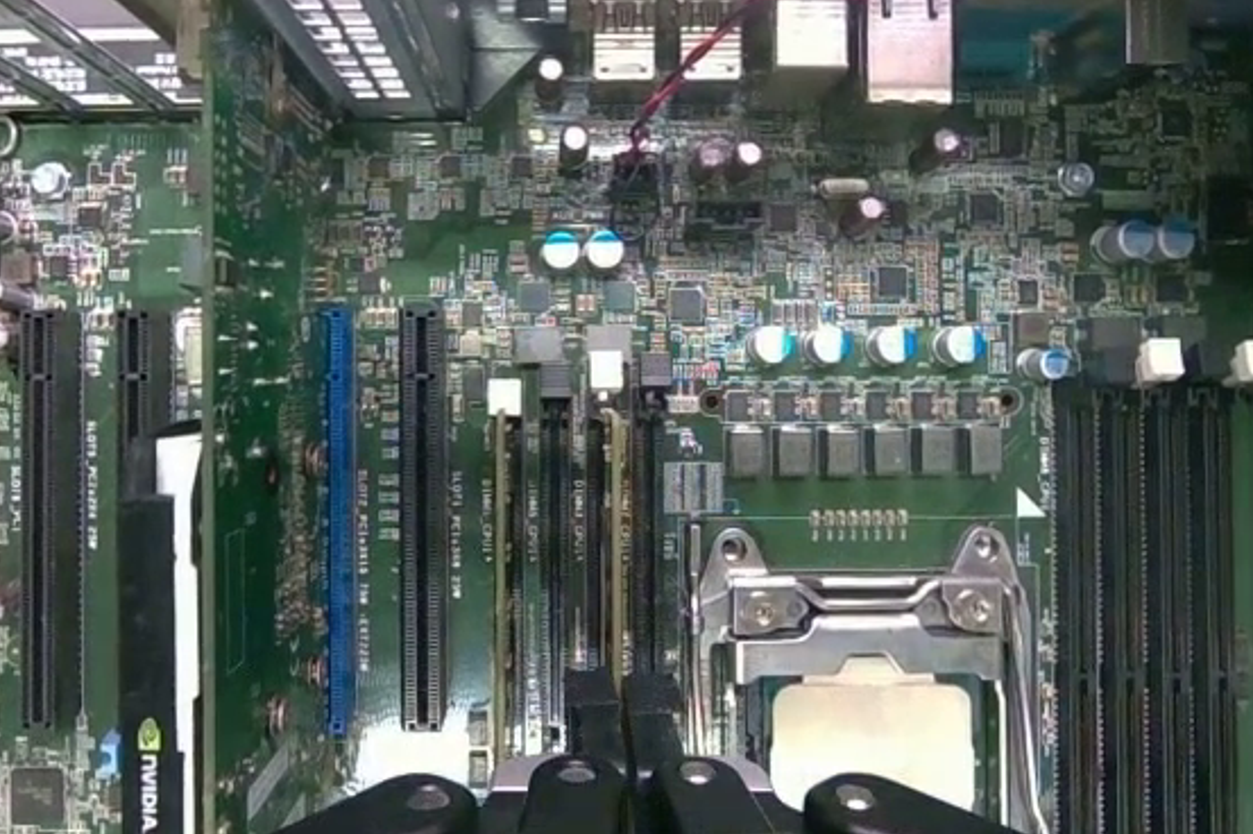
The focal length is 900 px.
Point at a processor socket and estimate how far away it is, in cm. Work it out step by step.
Pixel: (871, 705)
Edge pixels: (773, 732), (970, 732)
Span in the image = 970 - 773 = 197 px
Real span ≈ 4.2 cm
Depth = focal length · real span / span in the image = 900 · 4.2 / 197 = 19.2 cm
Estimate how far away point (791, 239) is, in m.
0.200
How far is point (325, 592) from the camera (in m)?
0.185
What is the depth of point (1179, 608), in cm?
19.6
